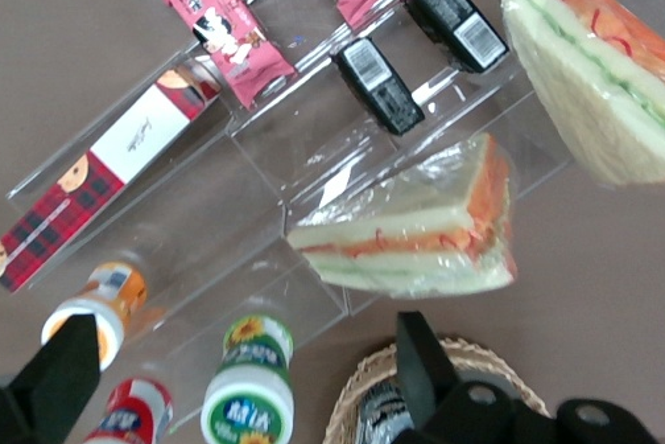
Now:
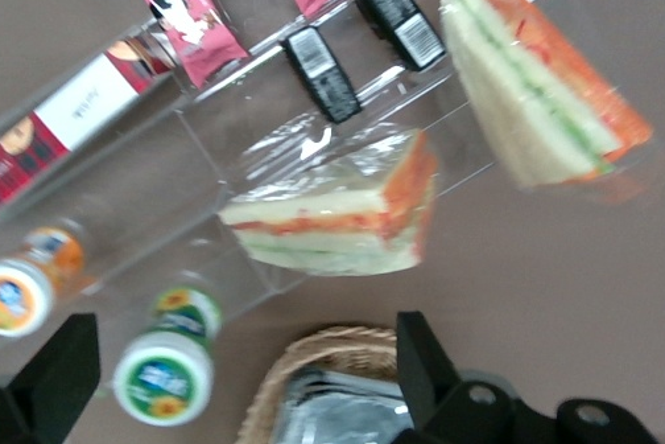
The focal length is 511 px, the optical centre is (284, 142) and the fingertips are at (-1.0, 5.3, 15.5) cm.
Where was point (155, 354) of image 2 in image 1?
[237, 391]
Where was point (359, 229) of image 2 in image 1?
[444, 247]
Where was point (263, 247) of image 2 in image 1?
[336, 270]
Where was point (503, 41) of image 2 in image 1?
[577, 34]
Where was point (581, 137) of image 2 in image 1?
out of view
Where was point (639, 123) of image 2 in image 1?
out of view
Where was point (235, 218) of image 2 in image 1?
[305, 242]
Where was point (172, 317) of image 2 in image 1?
[248, 349]
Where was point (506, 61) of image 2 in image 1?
[583, 55]
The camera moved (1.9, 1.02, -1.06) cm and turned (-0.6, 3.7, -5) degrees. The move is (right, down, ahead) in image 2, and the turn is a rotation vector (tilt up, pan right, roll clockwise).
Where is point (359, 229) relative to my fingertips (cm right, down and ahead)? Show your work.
Same point in image 1: (444, 247)
Lens distortion: small
Corrected for the turn = (444, 247) rotated by (0.6, -3.7, 5) degrees = (399, 252)
Parallax in x = 399 - 359 = 40 px
Pixels from centre = 399 - 284 = 115 px
Depth = (focal length · move right - pixels from centre · move ahead) / parallax = (511 · 1.9 - 115 · (-1.06)) / 40 = (970.9 - (-121.9)) / 40 = 1092.8 / 40 = 27.3 cm
Right of the camera = (x - centre x) · depth / focal length = (359 - 284) · 27.3 / 511 = 4.0 cm
Down from the camera = (y - centre y) · depth / focal length = (229 - 142) · 27.3 / 511 = 4.6 cm
Offset = (right, down, depth) - fingertips = (4.0, 4.6, 27.3) - (-1.0, 5.3, 15.5) = (5.0, -0.7, 11.8) cm
Would closing now pinch that exact spot? no
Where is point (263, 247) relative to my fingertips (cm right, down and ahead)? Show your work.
Same point in image 1: (336, 270)
Lens distortion: small
Corrected for the turn = (336, 270) rotated by (0.6, -3.7, 5) degrees = (292, 266)
Parallax in x = 292 - 263 = 29 px
Pixels from centre = 292 - 284 = 8 px
Depth = (focal length · move right - pixels from centre · move ahead) / parallax = (511 · 1.9 - 8 · (-1.06)) / 29 = (970.9 - (-8.48)) / 29 = 979.38 / 29 = 33.8 cm
Right of the camera = (x - centre x) · depth / focal length = (263 - 284) · 33.8 / 511 = -1.4 cm
Down from the camera = (y - centre y) · depth / focal length = (247 - 142) · 33.8 / 511 = 6.9 cm
Offset = (right, down, depth) - fingertips = (-1.4, 6.9, 33.8) - (-1.0, 5.3, 15.5) = (-0.4, 1.6, 18.3) cm
Would closing now pinch that exact spot? no
